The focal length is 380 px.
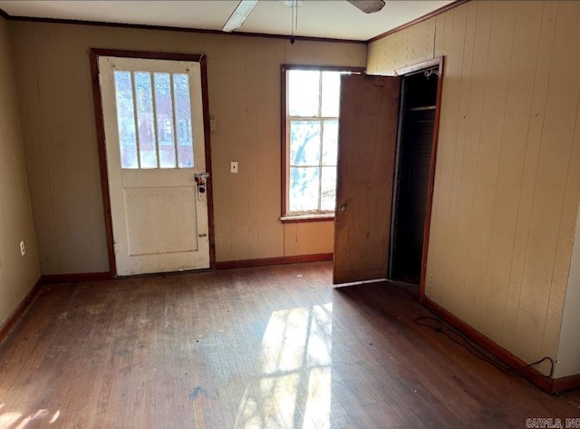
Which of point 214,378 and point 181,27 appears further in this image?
point 181,27

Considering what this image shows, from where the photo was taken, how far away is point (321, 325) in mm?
2943

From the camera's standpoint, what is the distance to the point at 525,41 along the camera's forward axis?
2227 millimetres

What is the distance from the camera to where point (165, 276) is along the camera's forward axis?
390 centimetres

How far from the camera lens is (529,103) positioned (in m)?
2.22

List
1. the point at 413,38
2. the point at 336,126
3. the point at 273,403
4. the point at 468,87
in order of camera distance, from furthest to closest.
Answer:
the point at 336,126 → the point at 413,38 → the point at 468,87 → the point at 273,403

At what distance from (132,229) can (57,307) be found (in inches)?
36.8

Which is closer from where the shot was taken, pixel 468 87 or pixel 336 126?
pixel 468 87

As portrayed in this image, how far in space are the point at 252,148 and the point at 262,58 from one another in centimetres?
90

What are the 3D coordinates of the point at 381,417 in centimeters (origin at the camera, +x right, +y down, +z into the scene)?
(48, 108, 199)

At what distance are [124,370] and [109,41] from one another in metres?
2.82

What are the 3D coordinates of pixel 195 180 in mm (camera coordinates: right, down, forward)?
(-962, -350, 3811)

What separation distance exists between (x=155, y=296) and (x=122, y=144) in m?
1.46

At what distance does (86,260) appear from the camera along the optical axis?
12.2 feet

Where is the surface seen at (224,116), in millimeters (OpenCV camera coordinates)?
(-664, -990, 3793)

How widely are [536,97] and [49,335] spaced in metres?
3.62

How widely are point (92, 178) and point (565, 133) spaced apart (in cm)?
371

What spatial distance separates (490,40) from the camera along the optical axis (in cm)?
248

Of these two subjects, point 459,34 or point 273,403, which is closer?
point 273,403

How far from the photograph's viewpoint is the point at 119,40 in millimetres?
3420

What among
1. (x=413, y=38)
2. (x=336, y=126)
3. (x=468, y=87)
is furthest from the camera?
(x=336, y=126)

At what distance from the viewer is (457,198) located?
2.85 m

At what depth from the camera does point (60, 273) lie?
3.68 m
